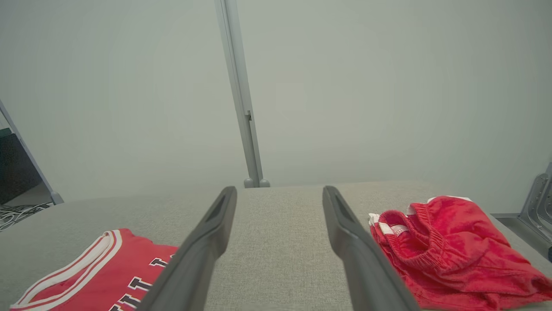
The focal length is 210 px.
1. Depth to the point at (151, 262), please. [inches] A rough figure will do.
11 inches.
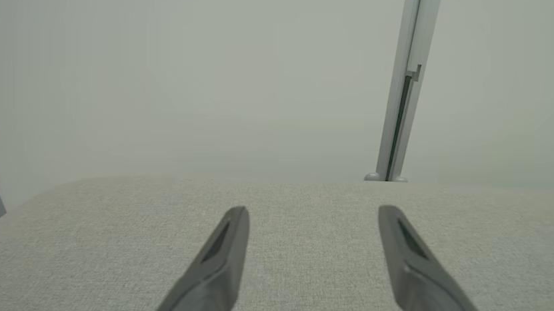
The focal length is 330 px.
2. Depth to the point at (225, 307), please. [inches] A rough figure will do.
3 inches.
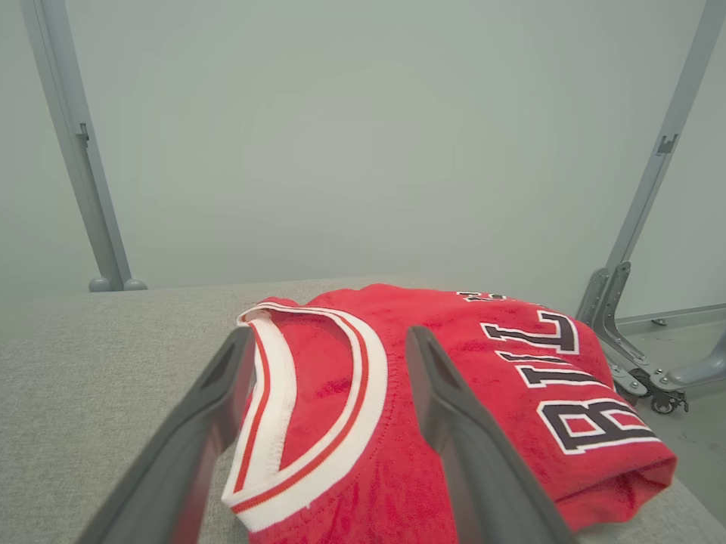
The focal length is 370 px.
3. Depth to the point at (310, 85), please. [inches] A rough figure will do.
23 inches.
